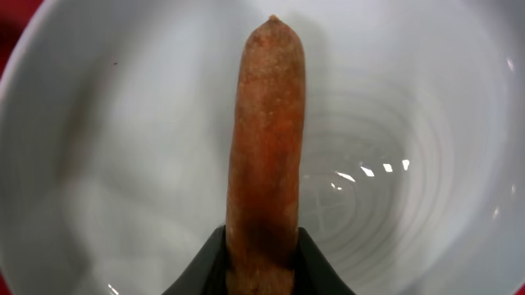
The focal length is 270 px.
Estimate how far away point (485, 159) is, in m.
0.114
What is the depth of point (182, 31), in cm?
7.5
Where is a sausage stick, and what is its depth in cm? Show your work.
Pixel: (265, 154)
Opposite edges: (230, 154), (299, 157)
Span in pixels = √((299 - 230)² + (157 - 154)²) = 69 px
Physical span ≈ 2.0 cm
Distance = focal length × physical span / span in pixels = 270 × 2.0 / 69 = 7.8 cm
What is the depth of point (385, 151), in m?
0.103
